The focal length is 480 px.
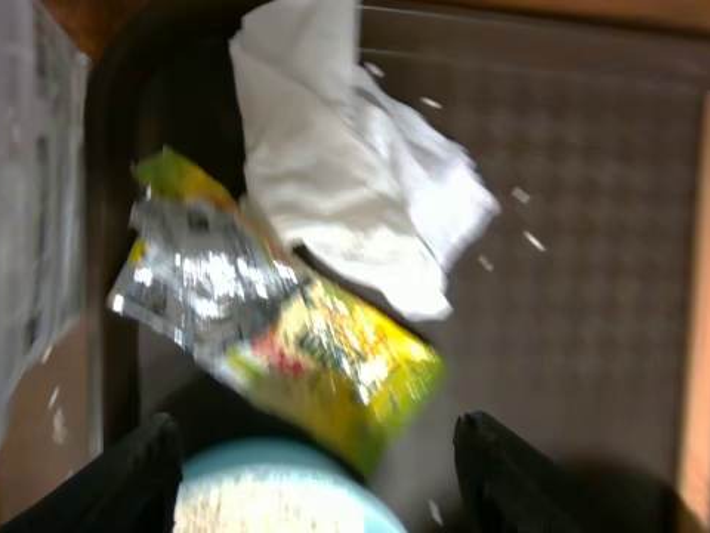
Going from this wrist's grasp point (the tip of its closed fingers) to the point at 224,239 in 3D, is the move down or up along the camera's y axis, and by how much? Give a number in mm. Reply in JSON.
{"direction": "up", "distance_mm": 42}

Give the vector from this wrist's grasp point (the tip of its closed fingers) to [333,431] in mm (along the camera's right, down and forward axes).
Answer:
(-1, 33, 99)

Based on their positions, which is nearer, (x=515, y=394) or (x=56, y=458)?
(x=56, y=458)

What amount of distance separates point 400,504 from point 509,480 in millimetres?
160

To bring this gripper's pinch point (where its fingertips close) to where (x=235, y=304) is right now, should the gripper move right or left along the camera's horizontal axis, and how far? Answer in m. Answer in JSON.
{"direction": "left", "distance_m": 0.034}

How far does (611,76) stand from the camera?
0.214 metres

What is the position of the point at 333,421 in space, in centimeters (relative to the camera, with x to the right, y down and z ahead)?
(-0.9, 6.2, 19.4)

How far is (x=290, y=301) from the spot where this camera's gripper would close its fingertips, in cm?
8.8

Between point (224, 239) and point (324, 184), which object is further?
point (324, 184)

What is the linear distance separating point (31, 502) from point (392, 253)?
17.1 centimetres

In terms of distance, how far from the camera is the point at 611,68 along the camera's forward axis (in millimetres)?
214

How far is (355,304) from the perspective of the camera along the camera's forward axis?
0.632 ft

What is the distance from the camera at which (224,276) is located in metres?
0.152

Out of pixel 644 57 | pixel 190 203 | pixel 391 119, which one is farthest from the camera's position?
pixel 644 57

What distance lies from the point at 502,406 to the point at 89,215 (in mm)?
190

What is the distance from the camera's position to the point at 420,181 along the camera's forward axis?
0.615 feet

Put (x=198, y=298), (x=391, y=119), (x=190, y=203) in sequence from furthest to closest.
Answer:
(x=391, y=119) > (x=198, y=298) > (x=190, y=203)

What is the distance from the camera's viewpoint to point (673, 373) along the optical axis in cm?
24.1

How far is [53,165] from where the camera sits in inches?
5.47

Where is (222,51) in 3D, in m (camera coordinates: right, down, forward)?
(-0.049, -0.080, 0.175)

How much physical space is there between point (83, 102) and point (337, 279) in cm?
11.3

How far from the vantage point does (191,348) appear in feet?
0.546

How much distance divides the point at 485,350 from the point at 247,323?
0.107 metres

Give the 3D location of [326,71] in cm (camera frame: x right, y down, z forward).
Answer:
(-1.0, -6.9, 17.0)

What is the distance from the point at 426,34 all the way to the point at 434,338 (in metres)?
0.124

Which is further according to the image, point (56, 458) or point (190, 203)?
point (56, 458)

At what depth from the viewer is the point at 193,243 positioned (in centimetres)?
13.3
